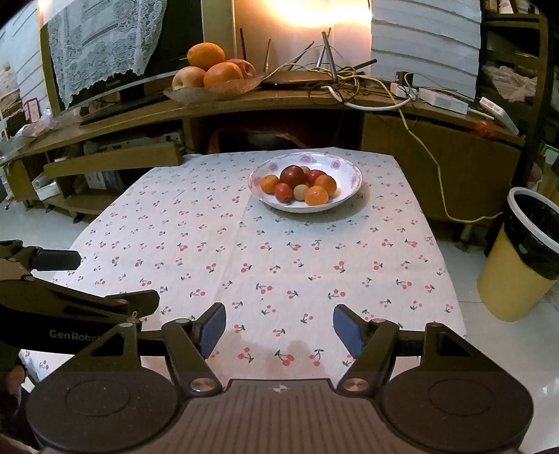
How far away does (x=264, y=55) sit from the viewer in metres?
0.692

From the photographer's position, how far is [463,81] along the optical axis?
574mm

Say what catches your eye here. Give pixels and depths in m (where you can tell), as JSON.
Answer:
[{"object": "wooden TV stand", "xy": [297, 104], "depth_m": 0.473}, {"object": "white floral bowl", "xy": [351, 188]}, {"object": "yellow bin", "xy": [524, 254]}]

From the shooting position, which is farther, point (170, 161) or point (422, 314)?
point (170, 161)

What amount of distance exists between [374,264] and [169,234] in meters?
0.291

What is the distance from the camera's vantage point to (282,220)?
37.0 centimetres

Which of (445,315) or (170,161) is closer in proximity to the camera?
(445,315)

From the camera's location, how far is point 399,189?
1.346 feet

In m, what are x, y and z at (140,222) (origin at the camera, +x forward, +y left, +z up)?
(0.396, 0.241, 0.040)

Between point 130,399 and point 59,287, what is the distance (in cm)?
10.8

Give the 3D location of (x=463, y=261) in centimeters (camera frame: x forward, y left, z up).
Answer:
(64.5, -54.9, -4.6)

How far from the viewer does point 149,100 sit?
0.633 metres

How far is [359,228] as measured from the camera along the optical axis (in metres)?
0.347

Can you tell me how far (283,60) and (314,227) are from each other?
0.710 meters

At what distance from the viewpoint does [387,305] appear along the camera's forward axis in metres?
0.252

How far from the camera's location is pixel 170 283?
298 millimetres

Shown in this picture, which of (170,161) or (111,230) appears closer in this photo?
(111,230)

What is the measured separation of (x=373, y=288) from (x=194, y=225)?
0.890 feet
